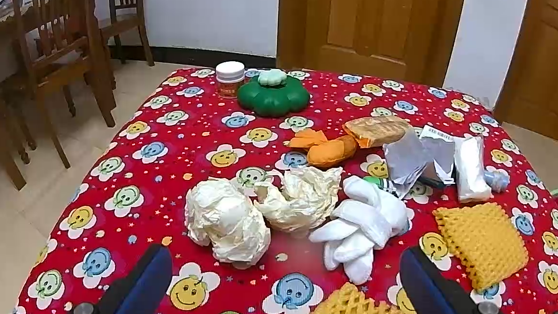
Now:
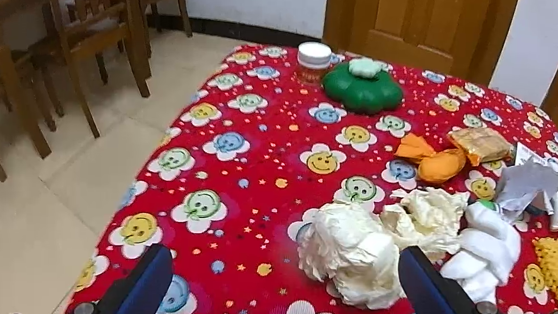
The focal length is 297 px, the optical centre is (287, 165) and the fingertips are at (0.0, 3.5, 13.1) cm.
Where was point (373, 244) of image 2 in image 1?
[225, 205]
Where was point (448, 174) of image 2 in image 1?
[334, 157]
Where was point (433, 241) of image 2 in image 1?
[290, 206]
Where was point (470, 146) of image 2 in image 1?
[362, 132]
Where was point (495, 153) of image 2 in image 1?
[390, 136]
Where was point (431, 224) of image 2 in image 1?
[297, 194]
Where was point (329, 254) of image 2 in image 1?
[195, 215]
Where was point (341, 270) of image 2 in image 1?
[210, 231]
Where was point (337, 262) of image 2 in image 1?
[202, 222]
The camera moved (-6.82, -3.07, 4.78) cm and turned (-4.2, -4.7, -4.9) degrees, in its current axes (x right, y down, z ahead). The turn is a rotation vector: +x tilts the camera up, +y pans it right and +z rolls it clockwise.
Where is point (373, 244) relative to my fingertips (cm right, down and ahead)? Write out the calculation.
Match in image 1: (225, 205)
Lens distortion: small
Corrected for the turn = (225, 205) rotated by (4.2, 4.7, 4.9) degrees = (248, 178)
Disparity in x = 248 − 373 = -125 px
Pixels from centre = 248 − 287 = -39 px
Depth = (focal length × move right − pixels from centre × move ahead) / disparity = (297 × (-6.82) − (-39) × 4.78) / (-125) = (-2025.54 − (-186.42)) / (-125) = -1839.12 / (-125) = 14.7 cm
Right of the camera ≈ 4.5 cm
Down from the camera ≈ 4.1 cm
Offset = (right, down, depth) − fingertips = (4.5, 4.1, 14.7) − (0.0, 3.5, 13.1) = (4.5, 0.6, 1.6) cm
Between the fingers? maybe
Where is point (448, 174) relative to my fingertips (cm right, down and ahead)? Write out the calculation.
Match in image 1: (334, 157)
Lens distortion: too large to triangulate
Depth by eye ≈ 22.5 cm
Right of the camera ≈ 13.6 cm
Down from the camera ≈ 0.8 cm
Offset = (right, down, depth) − fingertips = (13.6, 0.8, 22.5) − (0.0, 3.5, 13.1) = (13.6, -2.7, 9.4) cm
Between the fingers? no
